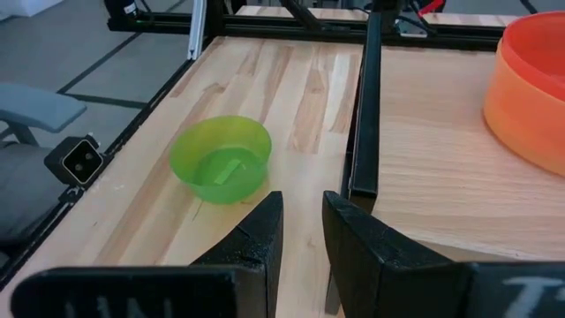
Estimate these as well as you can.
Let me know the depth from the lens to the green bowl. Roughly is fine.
40 cm
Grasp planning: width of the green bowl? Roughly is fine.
12 cm
